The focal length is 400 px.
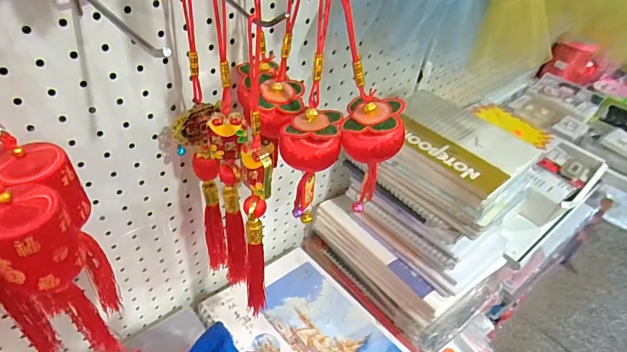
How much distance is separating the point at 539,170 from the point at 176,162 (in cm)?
68.3

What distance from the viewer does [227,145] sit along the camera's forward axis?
355 millimetres

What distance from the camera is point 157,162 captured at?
415mm

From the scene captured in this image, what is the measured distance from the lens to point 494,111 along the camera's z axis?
3.055ft

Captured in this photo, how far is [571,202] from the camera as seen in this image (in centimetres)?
76.4

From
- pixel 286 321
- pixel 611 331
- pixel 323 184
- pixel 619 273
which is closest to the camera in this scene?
pixel 286 321

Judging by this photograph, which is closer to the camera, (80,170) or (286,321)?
(80,170)

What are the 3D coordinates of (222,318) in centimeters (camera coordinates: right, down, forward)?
(-13.9, 21.6, 58.2)

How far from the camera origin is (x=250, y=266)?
0.43 m

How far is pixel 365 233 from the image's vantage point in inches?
25.80

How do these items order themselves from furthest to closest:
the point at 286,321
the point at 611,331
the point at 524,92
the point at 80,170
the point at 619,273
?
the point at 619,273
the point at 611,331
the point at 524,92
the point at 286,321
the point at 80,170

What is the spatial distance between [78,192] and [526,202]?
77.4 centimetres

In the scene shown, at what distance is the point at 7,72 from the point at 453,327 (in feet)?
2.13

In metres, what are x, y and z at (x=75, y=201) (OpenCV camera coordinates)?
(-0.175, 0.019, 0.278)

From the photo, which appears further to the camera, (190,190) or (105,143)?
(190,190)

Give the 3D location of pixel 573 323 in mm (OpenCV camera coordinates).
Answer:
(973, 560, 1567)

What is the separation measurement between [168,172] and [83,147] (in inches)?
3.98

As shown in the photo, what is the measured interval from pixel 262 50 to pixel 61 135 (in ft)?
0.66

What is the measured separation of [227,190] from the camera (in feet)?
1.31

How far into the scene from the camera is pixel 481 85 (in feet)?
3.03

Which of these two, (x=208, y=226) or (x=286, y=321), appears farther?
(x=286, y=321)

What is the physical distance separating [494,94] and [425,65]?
40.2 cm

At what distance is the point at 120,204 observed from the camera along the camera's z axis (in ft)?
1.34
